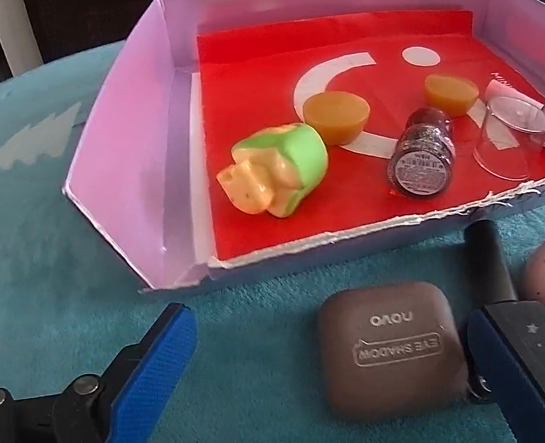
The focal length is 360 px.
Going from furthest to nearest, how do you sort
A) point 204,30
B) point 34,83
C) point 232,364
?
point 34,83 > point 204,30 > point 232,364

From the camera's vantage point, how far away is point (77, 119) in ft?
0.833

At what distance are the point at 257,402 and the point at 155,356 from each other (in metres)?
0.047

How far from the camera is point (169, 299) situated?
5.79 inches

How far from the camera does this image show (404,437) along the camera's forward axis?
0.102 meters

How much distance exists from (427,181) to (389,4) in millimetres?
200

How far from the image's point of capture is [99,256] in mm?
166

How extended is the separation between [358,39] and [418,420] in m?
0.278

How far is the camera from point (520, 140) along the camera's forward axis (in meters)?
0.151

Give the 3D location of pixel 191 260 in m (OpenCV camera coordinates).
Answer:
(-0.036, 0.017, 0.157)

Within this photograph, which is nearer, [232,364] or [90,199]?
[90,199]

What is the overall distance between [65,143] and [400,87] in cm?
24.6

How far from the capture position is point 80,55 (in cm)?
35.3

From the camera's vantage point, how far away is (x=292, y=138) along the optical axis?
14.4cm

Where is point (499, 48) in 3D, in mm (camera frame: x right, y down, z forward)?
(210, -166, 269)

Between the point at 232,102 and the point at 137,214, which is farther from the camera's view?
the point at 232,102

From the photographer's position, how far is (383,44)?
271 mm

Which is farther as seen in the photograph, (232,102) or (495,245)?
(232,102)

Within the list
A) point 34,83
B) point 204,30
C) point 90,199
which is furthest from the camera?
point 34,83

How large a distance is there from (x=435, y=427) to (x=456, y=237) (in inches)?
3.39

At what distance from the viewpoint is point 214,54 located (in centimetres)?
26.3

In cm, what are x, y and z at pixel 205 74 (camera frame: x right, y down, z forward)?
(-5.5, -11.2, 26.3)
